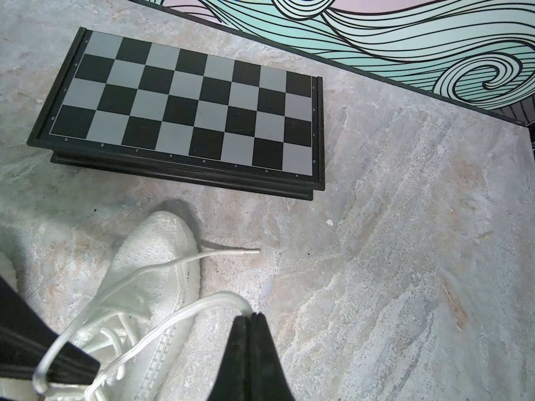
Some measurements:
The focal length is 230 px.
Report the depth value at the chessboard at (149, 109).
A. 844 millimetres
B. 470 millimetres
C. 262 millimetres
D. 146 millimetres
C
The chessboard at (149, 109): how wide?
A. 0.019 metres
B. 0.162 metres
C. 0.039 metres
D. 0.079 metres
B
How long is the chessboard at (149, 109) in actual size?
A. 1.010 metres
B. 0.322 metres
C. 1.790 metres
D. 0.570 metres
B
